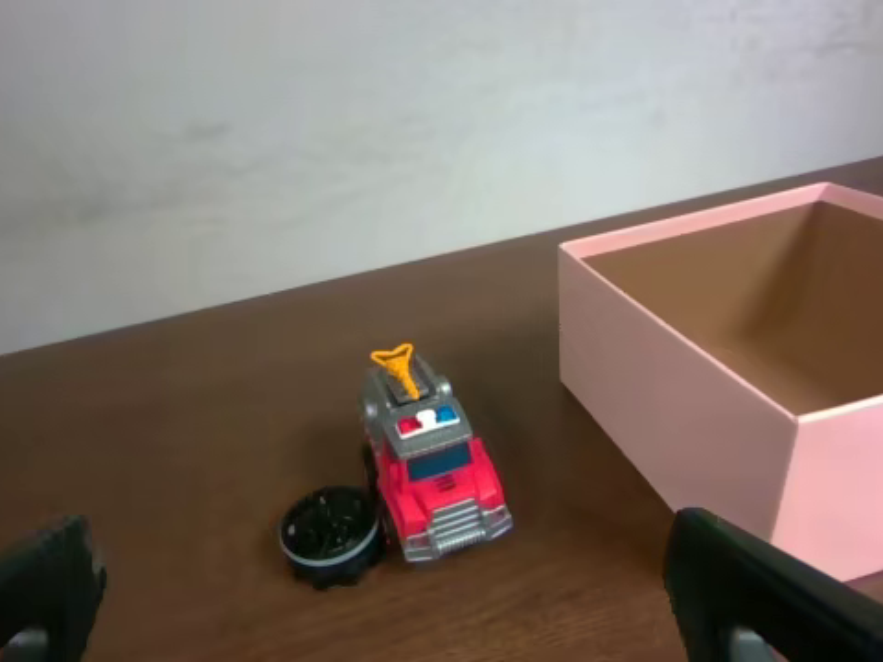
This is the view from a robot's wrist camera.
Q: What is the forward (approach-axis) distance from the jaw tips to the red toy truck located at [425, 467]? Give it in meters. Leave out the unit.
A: 0.158
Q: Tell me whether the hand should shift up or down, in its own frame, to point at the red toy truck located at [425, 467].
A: down
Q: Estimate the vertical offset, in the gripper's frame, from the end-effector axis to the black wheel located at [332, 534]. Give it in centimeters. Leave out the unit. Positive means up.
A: -15.3
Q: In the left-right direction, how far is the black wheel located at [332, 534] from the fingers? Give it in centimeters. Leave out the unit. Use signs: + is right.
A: -2.8
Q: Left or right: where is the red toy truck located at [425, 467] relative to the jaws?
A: right
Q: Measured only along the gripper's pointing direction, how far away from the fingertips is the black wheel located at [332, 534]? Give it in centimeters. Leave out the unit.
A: 15.6
